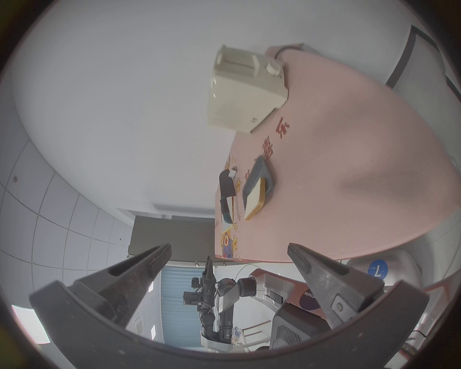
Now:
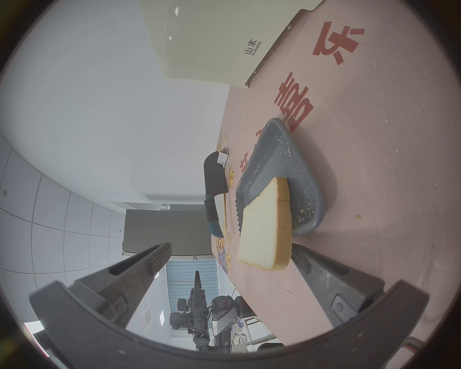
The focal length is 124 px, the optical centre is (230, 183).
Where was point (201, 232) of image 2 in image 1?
[200, 239]
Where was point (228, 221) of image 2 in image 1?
[235, 215]
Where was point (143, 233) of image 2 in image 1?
[149, 238]
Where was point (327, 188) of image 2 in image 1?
[274, 176]
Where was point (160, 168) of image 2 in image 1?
[175, 180]
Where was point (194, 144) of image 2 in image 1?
[207, 163]
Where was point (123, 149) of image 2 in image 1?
[148, 161]
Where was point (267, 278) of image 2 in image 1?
[259, 223]
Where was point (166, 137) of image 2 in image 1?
[187, 155]
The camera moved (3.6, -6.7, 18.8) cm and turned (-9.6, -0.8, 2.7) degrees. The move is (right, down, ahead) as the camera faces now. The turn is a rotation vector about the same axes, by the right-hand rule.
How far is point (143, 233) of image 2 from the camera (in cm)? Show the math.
In image 1: (149, 238)
Lens distortion: too large to triangulate
Depth: about 104.3 cm
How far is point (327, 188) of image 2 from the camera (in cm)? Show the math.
In image 1: (274, 176)
Lens distortion: too large to triangulate
Depth: about 6.5 cm
